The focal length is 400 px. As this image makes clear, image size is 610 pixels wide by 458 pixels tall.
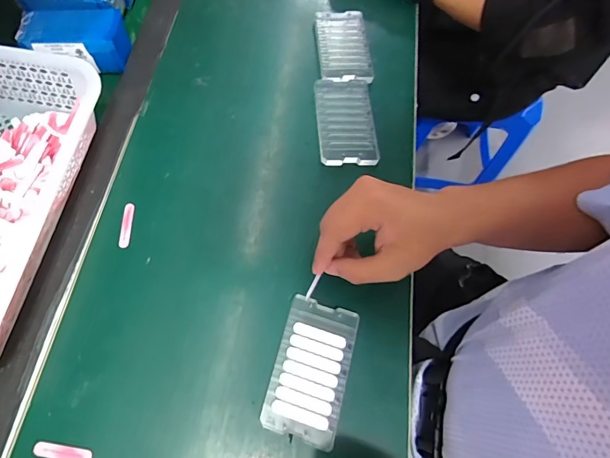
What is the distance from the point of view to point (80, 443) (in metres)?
0.357

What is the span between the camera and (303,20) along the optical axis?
56.1 centimetres

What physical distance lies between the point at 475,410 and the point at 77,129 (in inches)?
19.10

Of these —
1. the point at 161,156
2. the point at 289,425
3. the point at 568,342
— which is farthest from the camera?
the point at 161,156

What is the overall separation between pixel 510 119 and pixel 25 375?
40.35 inches

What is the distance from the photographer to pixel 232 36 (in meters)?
0.542

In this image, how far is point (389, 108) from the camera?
52.3 cm

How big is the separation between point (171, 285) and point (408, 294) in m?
0.241

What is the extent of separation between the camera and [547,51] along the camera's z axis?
0.573 meters

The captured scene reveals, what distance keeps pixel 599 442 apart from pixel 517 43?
497 mm

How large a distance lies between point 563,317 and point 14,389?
0.458 metres

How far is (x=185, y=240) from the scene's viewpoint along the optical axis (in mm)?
433

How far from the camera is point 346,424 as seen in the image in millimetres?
389

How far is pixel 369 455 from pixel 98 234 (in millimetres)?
342

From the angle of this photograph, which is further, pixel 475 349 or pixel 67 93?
pixel 67 93

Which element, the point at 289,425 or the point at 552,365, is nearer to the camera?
the point at 552,365

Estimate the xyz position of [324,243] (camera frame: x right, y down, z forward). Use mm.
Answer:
(16, 12, 350)

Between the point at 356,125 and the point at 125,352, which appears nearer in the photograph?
the point at 125,352

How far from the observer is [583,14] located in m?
0.540

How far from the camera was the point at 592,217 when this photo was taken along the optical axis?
1.324 ft

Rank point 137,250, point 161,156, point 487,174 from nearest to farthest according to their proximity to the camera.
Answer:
1. point 137,250
2. point 161,156
3. point 487,174

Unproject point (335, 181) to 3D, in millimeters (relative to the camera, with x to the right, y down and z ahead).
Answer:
(35, -57, 480)

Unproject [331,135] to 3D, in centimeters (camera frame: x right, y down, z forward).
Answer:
(3.2, -11.6, 49.6)
